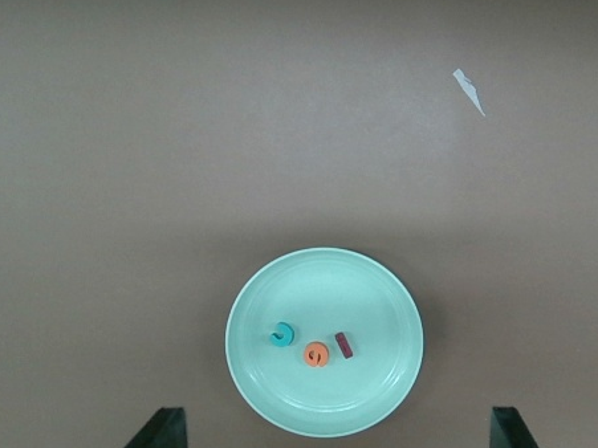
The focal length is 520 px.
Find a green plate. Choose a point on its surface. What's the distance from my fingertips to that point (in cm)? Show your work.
Where the fingertips would meet: pixel (340, 418), depth ≈ 16.4 cm
Green plate: pixel (322, 290), depth ≈ 52.6 cm
Ahead = object depth − fingertip depth = 52.6 − 16.4 = 36.2 cm
Right of the fingertips ≈ -4.1 cm
Down from the fingertips ≈ 0.6 cm
Straight-line distance = √(ahead² + right² + down²) = √(36.2² + (-4.1)² + 0.6²) = 36.4 cm
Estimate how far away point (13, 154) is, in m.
0.51
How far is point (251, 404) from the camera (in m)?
0.52
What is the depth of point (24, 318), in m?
0.52
